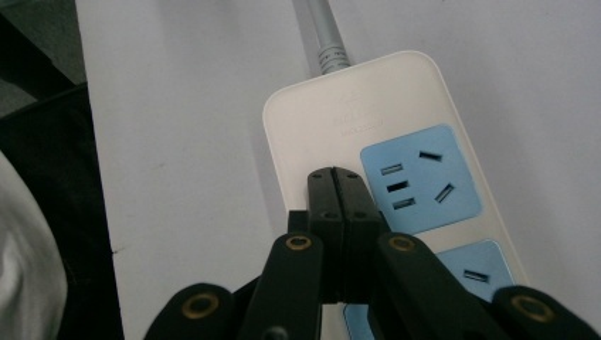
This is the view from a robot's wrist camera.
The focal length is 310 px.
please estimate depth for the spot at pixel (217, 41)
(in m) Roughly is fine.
Somewhere near 0.16 metres.
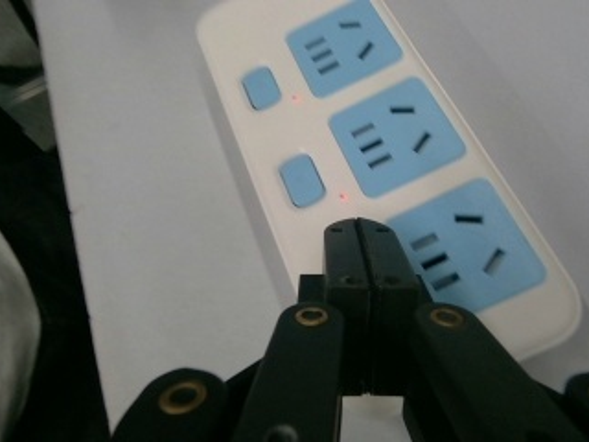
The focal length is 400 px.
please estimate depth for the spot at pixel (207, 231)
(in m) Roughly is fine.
Somewhere near 0.17 metres.
